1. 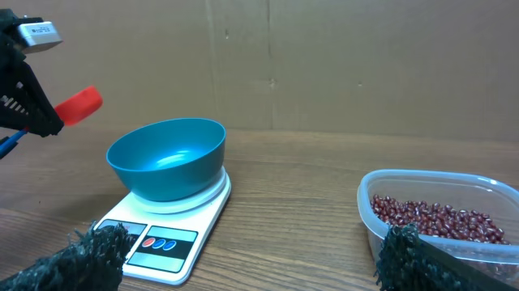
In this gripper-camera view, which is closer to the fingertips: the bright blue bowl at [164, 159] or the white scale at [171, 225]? the white scale
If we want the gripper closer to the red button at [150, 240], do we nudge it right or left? left
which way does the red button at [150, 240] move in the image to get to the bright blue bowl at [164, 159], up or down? up
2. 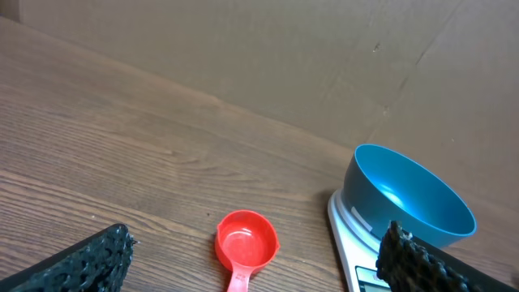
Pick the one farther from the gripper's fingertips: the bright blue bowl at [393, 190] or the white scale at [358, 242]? the bright blue bowl
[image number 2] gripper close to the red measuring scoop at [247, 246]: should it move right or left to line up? left
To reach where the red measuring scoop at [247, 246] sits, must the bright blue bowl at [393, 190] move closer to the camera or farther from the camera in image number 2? closer
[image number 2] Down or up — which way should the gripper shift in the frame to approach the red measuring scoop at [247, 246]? down
